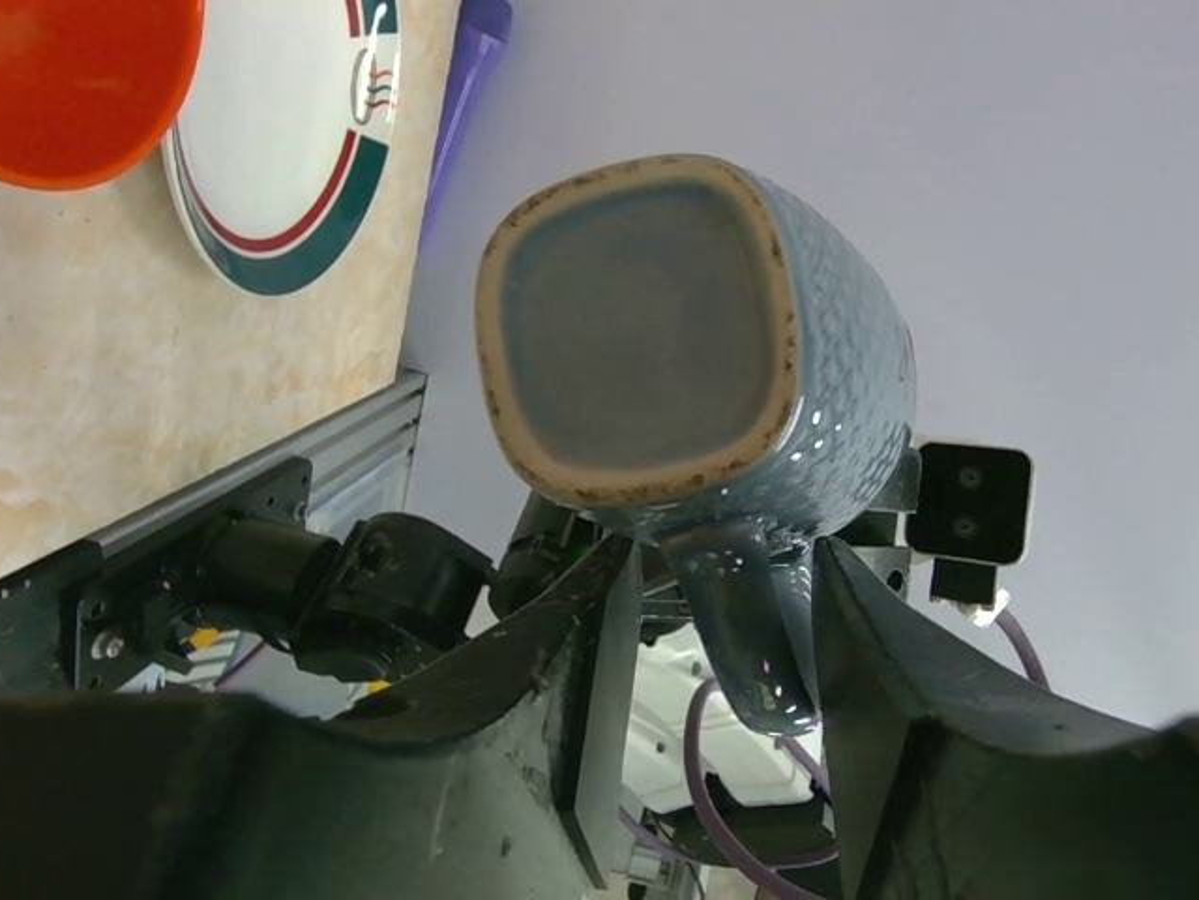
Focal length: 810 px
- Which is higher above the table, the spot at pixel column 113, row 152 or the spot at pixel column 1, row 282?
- It's the spot at pixel column 113, row 152.
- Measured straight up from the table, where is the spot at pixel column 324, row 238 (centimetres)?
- Its height is 1.7 cm.
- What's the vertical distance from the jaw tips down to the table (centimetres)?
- I'd estimate 25.8 cm.
